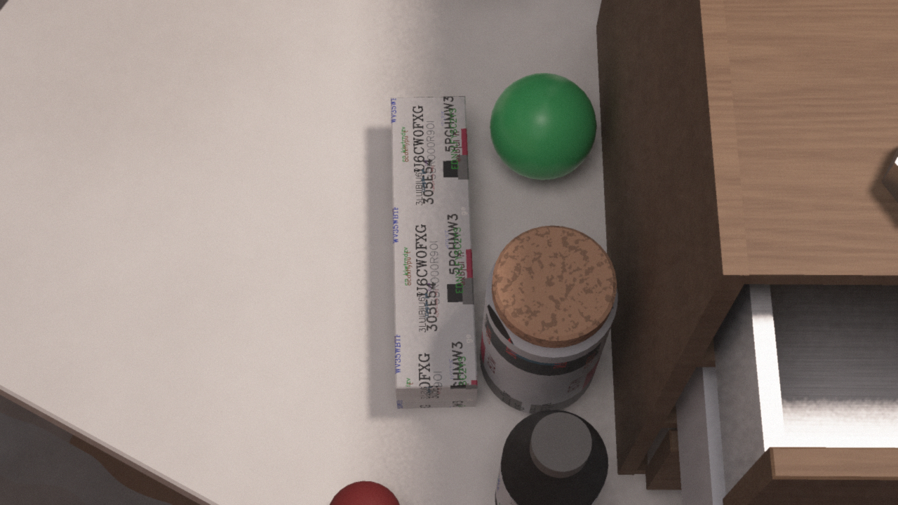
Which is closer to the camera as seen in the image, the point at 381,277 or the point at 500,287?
the point at 500,287

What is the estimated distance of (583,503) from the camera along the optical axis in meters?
0.68

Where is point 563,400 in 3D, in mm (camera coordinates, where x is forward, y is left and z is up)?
(769, -67, -86)

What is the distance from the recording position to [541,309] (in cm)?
67.8

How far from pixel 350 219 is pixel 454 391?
143 millimetres

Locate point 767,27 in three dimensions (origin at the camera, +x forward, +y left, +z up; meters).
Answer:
(0.535, -0.129, 0.091)

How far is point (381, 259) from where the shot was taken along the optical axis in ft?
2.72

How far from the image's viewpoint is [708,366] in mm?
592

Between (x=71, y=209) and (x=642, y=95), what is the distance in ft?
1.23

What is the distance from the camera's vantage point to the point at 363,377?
0.80 metres

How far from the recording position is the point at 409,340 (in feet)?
2.51

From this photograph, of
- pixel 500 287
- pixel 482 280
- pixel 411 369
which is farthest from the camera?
pixel 482 280

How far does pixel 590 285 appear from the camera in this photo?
2.242 ft

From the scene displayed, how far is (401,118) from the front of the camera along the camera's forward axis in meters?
0.82

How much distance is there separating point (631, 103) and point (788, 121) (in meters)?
0.22

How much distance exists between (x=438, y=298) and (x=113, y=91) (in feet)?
0.89

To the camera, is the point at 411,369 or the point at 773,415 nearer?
the point at 773,415
